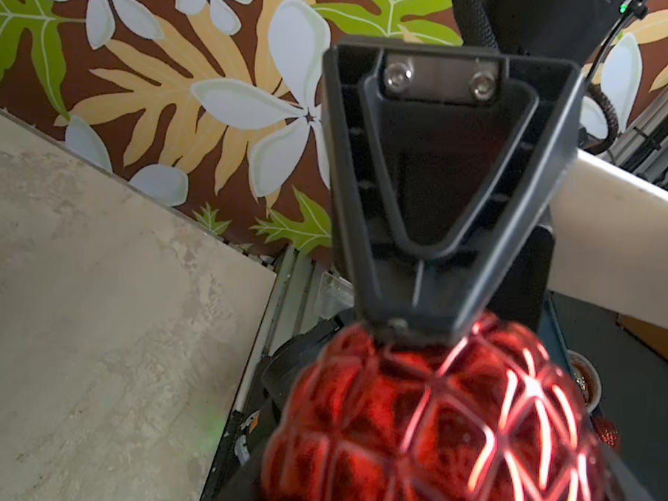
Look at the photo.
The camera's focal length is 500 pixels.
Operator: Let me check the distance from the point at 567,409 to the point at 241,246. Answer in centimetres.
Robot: 73.5 cm
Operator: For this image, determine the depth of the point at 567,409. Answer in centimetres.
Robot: 7.2 cm
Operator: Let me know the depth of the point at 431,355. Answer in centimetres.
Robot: 7.6 cm
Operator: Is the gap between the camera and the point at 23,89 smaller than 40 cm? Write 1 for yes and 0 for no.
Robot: 0
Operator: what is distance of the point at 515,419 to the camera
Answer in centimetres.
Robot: 6.9 cm
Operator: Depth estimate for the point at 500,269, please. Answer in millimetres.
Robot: 82 mm
